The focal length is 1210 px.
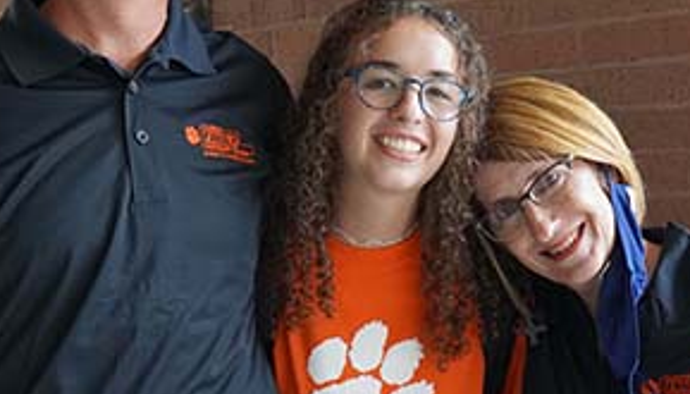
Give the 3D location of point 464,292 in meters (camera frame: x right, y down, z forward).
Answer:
(0.19, 0.15, 1.89)

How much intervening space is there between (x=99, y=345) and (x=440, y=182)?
57cm

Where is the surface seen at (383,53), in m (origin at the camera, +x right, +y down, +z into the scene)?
(0.06, -0.22, 1.86)

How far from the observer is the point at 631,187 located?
179cm

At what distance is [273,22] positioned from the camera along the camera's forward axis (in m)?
3.22

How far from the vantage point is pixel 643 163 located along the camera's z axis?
94.9 inches

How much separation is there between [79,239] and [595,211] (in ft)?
2.46

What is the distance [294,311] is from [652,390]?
0.59 meters

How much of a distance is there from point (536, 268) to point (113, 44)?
2.46 feet

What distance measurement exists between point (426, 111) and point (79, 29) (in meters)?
0.57

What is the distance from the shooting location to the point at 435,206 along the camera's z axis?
6.18 ft

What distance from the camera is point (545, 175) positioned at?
5.72ft

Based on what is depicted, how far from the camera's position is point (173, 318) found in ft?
5.94

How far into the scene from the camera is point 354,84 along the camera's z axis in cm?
186

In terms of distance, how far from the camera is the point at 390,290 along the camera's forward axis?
6.38ft

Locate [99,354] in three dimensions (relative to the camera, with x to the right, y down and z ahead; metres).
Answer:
(-0.36, 0.23, 1.78)

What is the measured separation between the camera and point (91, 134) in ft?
6.00

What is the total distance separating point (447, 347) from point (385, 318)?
111 millimetres
